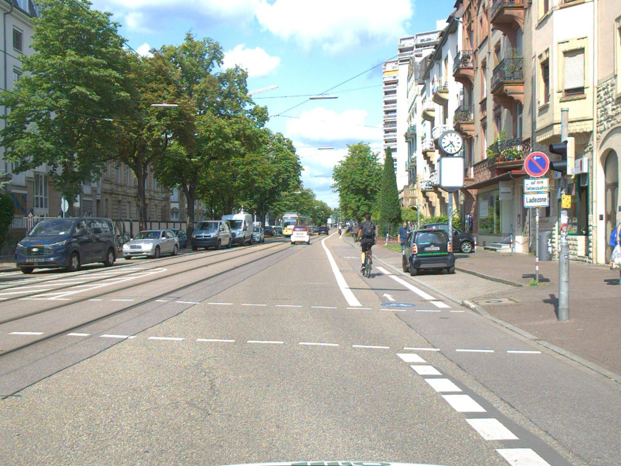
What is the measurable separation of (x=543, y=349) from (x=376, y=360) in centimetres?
242

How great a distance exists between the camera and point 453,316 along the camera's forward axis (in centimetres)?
1110

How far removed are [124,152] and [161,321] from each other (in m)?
32.3

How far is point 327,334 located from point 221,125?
4133cm

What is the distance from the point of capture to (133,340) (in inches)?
330

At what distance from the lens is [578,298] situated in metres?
12.2

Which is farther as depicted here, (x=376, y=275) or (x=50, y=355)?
(x=376, y=275)

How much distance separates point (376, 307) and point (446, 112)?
4103 cm

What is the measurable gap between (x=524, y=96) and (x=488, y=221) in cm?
905

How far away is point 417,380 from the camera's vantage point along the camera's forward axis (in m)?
6.23

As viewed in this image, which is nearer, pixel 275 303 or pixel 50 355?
pixel 50 355

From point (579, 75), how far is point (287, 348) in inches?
709

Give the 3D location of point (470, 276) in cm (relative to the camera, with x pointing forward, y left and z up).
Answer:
(1903, -486, -126)

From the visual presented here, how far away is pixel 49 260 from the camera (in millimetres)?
22001

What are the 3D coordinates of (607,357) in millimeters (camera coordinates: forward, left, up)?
(7332, -3470, -1388)

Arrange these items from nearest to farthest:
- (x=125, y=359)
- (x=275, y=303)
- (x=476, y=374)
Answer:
(x=476, y=374), (x=125, y=359), (x=275, y=303)

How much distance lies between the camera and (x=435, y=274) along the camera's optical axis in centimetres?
2030

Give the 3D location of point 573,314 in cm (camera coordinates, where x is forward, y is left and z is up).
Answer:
(1041, -435, -128)

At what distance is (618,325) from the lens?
918cm

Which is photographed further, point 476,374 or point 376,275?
point 376,275

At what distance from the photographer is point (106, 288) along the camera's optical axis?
599 inches

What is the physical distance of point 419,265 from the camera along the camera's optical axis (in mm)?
21703

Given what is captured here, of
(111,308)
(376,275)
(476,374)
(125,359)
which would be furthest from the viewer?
(376,275)
